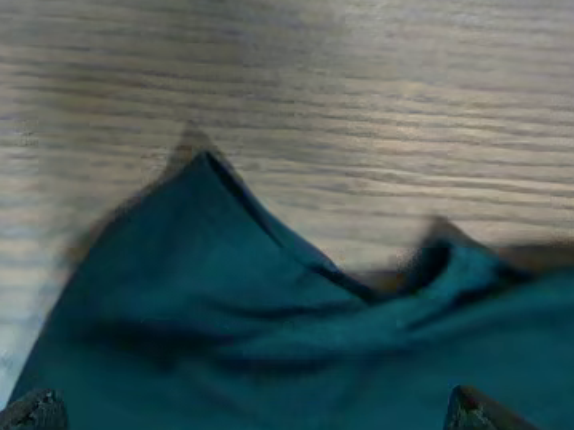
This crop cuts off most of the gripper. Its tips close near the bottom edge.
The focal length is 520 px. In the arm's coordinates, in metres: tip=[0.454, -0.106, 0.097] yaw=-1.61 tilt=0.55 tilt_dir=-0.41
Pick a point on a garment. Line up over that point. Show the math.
Garment: at (251, 378)
Where the gripper would land: (183, 332)
Error right in the picture ≈ 0.027 m
Error up in the picture ≈ -0.018 m
Picture right, in the arm's axes = (cos(yaw), sin(yaw)) = (cos(-1.61), sin(-1.61)) = (-0.039, -0.999)
Picture up, in the arm's axes = (-sin(yaw), cos(yaw)) = (0.999, -0.039)
Move = error right * picture right + error up * picture up = 0.027 * (-0.039, -0.999) + (-0.018) * (0.999, -0.039) = (-0.019, -0.026) m
Goal = tip + move = (0.454, -0.106) + (-0.019, -0.026) = (0.435, -0.132) m
Distance to move = sqrt((-0.019)^2 + (-0.026)^2) = 0.032 m
Already lined up (within 0.02 m)? 0.032 >= 0.02, so no
